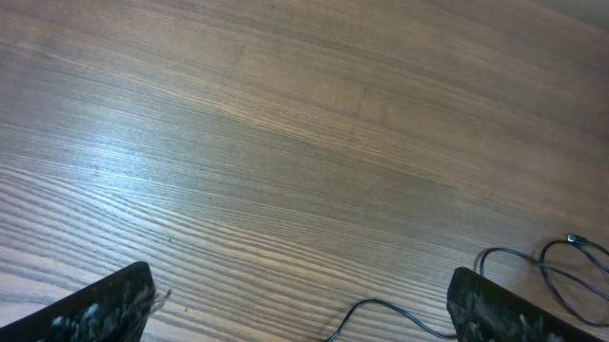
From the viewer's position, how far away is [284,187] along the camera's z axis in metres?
0.35

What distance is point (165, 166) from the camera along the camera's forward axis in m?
0.33

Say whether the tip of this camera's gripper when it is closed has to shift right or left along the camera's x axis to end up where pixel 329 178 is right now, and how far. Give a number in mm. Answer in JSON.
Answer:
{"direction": "right", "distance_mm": 30}

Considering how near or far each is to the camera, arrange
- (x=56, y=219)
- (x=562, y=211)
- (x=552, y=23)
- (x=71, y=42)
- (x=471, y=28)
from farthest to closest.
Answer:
(x=552, y=23) → (x=471, y=28) → (x=562, y=211) → (x=71, y=42) → (x=56, y=219)

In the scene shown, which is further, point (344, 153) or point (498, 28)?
point (498, 28)

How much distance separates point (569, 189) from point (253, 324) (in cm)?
45.6

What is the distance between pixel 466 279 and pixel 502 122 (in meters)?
0.44

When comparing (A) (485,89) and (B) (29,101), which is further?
(A) (485,89)

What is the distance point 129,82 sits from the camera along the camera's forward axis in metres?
0.35

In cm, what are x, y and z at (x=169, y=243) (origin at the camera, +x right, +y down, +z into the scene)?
(-13.5, 7.2, 30.9)

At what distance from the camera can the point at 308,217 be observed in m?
0.34

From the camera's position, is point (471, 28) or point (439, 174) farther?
point (471, 28)

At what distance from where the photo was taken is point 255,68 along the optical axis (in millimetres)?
385

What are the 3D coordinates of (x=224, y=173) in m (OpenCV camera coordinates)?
(-0.089, 0.002, 0.340)

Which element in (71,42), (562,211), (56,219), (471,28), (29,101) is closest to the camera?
(56,219)

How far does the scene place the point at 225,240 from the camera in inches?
12.60

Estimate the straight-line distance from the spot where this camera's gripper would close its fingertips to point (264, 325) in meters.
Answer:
0.24

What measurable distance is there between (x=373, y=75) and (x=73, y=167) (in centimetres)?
36.7

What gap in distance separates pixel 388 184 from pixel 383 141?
0.06 meters

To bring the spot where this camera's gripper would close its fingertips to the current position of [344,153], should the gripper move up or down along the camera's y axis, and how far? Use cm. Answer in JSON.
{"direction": "up", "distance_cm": 5.6}

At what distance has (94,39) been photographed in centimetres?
35.6

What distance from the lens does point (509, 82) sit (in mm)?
464

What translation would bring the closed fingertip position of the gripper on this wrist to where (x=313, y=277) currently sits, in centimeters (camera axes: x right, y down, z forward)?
(1.0, 7.8, 23.1)

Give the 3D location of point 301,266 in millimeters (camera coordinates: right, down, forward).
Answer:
(-4, 100, 327)

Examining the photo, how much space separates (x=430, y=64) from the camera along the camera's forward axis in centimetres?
44.4

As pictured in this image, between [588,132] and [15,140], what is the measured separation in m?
0.74

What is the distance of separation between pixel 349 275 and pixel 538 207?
281 mm
